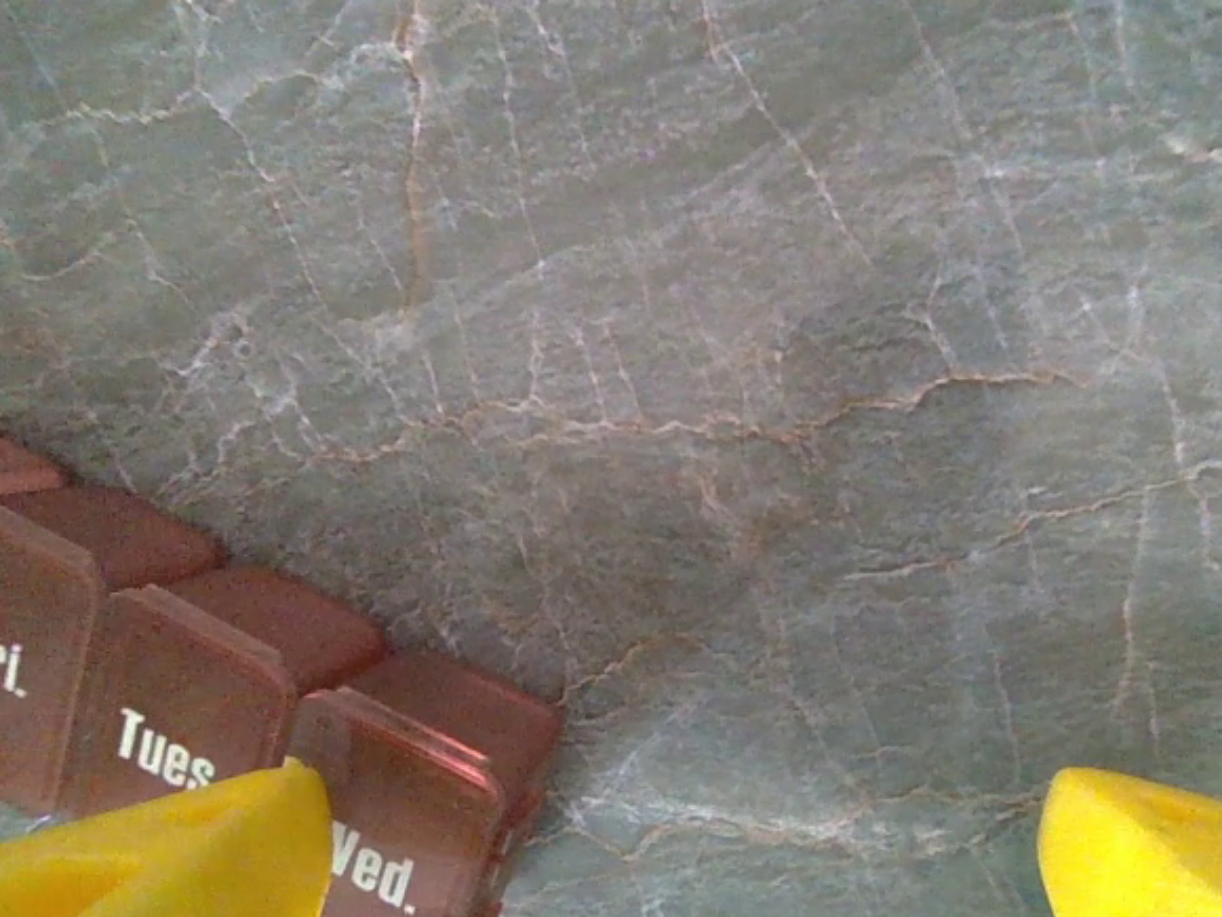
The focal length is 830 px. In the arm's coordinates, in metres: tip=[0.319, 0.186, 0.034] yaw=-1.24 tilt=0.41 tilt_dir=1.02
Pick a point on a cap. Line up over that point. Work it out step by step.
Cap: at (428, 749)
Going straight down, the gripper lands at: (718, 747)
Offset right in the picture ≈ -0.028 m
Offset up in the picture ≈ 0.007 m
Picture right, in the arm's axes = (cos(yaw), sin(yaw)) = (cos(-1.24), sin(-1.24)) = (0.325, -0.946)
Picture up, in the arm's axes = (-sin(yaw), cos(yaw)) = (0.946, 0.325)
Move = offset right × picture right + offset up × picture up = -0.028 × (0.325, -0.946) + 0.007 × (0.946, 0.325) = (-0.002, 0.029) m
Goal = tip + move = (0.319, 0.186) + (-0.002, 0.029) = (0.317, 0.215) m
Length of the move = √((-0.002)² + 0.029²) = 0.029 m
Lined up already (within 0.02 m)? 0.029 ≥ 0.02, so no
